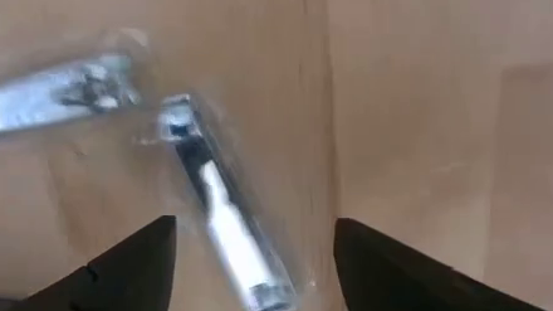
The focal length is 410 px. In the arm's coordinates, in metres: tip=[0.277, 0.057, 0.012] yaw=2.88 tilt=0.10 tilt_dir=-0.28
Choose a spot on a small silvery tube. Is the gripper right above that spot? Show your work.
Small silvery tube: pixel (249, 258)
Where the gripper would land: (266, 193)
Gap right in the image ~ -0.004 m
Gap up in the image ~ -0.024 m
Image right, in the arm's axes = (cos(yaw), sin(yaw)) = (cos(2.88), sin(2.88)) = (-0.966, 0.259)
Image up, in the arm's axes = (-sin(yaw), cos(yaw)) = (-0.259, -0.966)
Move = gap right * image right + gap up * image up = -0.004 * (-0.966, 0.259) + (-0.024) * (-0.259, -0.966) = (0.010, 0.022) m
Goal = tip + move = (0.277, 0.057) + (0.010, 0.022) = (0.287, 0.079) m
Distance to move = sqrt(0.010**2 + 0.022**2) = 0.024 m
Lined up (within 0.02 m)? 0.024 >= 0.02, so no
